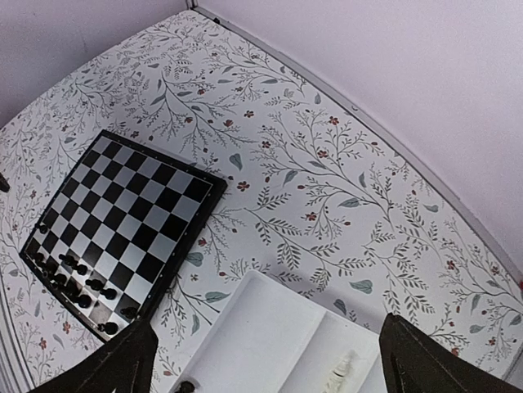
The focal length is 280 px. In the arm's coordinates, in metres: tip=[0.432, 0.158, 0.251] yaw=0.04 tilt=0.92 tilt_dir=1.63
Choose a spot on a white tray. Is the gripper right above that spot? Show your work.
White tray: at (274, 341)
Spot straight below the gripper: (273, 330)
Offset right in the picture: about 0.002 m
Offset up in the picture: about -0.014 m
Picture right, in the arm's axes = (cos(yaw), sin(yaw)) = (cos(0.04), sin(0.04)) = (0.999, 0.040)
Picture up, in the arm's axes = (-sin(yaw), cos(yaw)) = (-0.040, 0.999)
Move = offset right * picture right + offset up * picture up = 0.002 * (0.999, 0.040) + (-0.014) * (-0.040, 0.999) = (0.003, -0.014) m
Target = tip + move = (0.432, 0.158) + (0.003, -0.014) = (0.435, 0.144) m
Length of the move = sqrt(0.003^2 + (-0.014)^2) = 0.014 m
Lined up (within 0.02 m)? 0.014 < 0.02, so yes
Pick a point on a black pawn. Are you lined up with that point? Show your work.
Black pawn: at (109, 327)
Spot straight below the gripper: (273, 330)
Offset right in the picture: about -0.211 m
Offset up in the picture: about -0.010 m
Picture right, in the arm's axes = (cos(yaw), sin(yaw)) = (cos(0.04), sin(0.04)) = (0.999, 0.040)
Picture up, in the arm's axes = (-sin(yaw), cos(yaw)) = (-0.040, 0.999)
Move = offset right * picture right + offset up * picture up = -0.211 * (0.999, 0.040) + (-0.010) * (-0.040, 0.999) = (-0.210, -0.018) m
Target = tip + move = (0.432, 0.158) + (-0.210, -0.018) = (0.222, 0.140) m
Length of the move = sqrt((-0.210)^2 + (-0.018)^2) = 0.211 m
Lined up (within 0.02 m)? 0.211 >= 0.02, so no
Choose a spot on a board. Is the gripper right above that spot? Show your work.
Board: at (129, 210)
Spot straight below the gripper: (273, 330)
Offset right in the picture: about -0.204 m
Offset up in the picture: about 0.159 m
Picture right, in the arm's axes = (cos(yaw), sin(yaw)) = (cos(0.04), sin(0.04)) = (0.999, 0.040)
Picture up, in the arm's axes = (-sin(yaw), cos(yaw)) = (-0.040, 0.999)
Move = offset right * picture right + offset up * picture up = -0.204 * (0.999, 0.040) + 0.159 * (-0.040, 0.999) = (-0.210, 0.151) m
Target = tip + move = (0.432, 0.158) + (-0.210, 0.151) = (0.222, 0.309) m
Length of the move = sqrt((-0.210)^2 + 0.151^2) = 0.259 m
Lined up (within 0.02 m)? 0.259 >= 0.02, so no
